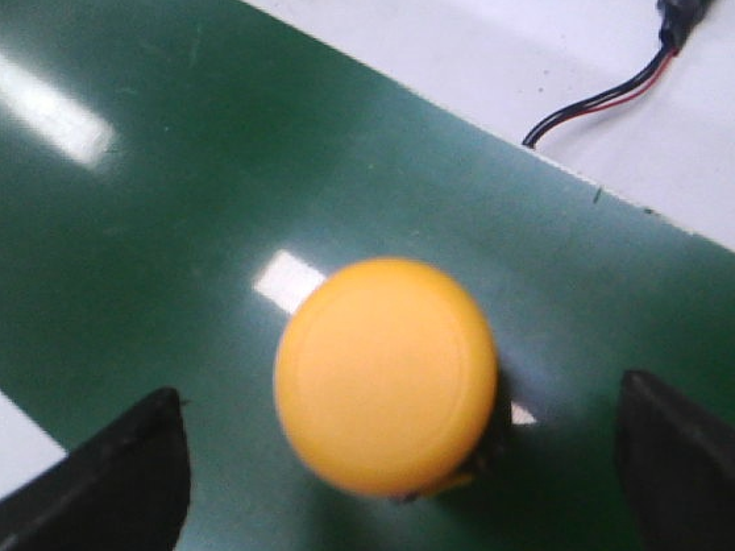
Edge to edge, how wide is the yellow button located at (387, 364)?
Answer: 4.0cm
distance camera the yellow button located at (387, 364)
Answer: 11.4cm
